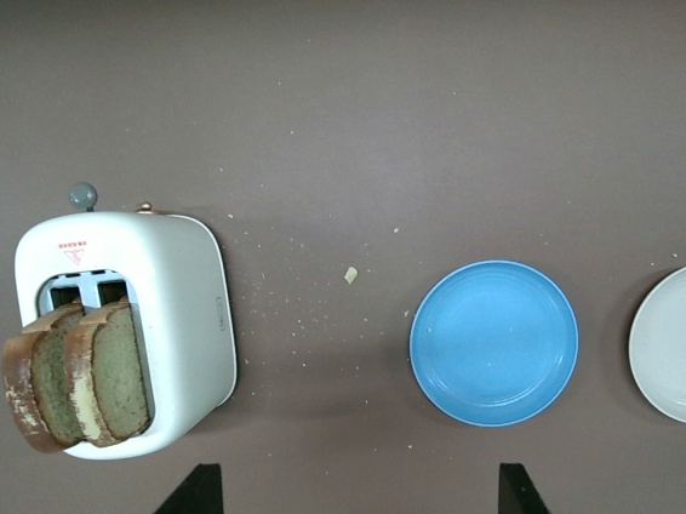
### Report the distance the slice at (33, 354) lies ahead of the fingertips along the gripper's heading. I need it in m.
0.180 m.

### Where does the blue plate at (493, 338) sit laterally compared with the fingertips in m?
Right 0.132 m.

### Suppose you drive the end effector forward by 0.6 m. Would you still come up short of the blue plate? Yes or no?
No.

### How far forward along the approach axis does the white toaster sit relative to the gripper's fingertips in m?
0.247 m.

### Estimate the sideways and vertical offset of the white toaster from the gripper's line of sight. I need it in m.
Left 0.197 m and up 0.074 m.

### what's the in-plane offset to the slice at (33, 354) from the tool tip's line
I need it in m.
Left 0.255 m and up 0.003 m.

